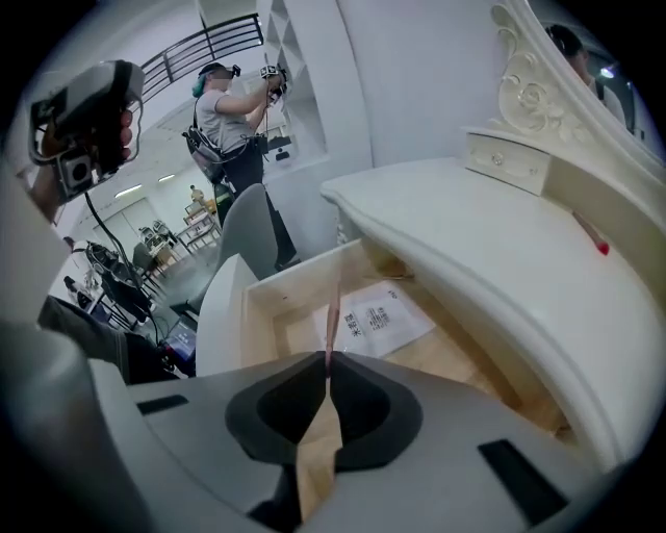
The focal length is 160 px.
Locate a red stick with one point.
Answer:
(593, 234)

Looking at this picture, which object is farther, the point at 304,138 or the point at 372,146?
the point at 304,138

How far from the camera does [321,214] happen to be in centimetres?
86.7

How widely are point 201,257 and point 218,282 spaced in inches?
108.43

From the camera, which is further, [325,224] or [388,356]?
[325,224]

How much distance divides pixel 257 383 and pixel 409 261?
135 millimetres

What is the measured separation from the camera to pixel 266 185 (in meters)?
0.677

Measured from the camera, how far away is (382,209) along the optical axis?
0.528 feet

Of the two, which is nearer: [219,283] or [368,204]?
[368,204]

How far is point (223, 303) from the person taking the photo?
167mm

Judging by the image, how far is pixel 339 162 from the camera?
718mm

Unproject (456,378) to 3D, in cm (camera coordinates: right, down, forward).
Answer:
(15.0, 12.3, 13.5)

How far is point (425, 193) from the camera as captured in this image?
177 millimetres

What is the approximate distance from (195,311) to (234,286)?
33.2cm

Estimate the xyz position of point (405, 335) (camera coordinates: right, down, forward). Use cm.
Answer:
(10.1, 8.1, 18.9)

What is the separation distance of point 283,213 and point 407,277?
0.736m

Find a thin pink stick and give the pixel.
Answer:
(331, 311)

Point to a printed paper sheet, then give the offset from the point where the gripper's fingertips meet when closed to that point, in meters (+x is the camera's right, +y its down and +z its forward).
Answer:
(376,319), offset (0.073, 0.010, 0.108)

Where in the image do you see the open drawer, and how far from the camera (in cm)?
(260, 311), 22.4 cm

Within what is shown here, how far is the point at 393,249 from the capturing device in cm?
13.5

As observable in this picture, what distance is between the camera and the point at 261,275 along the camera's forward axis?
1.581 ft
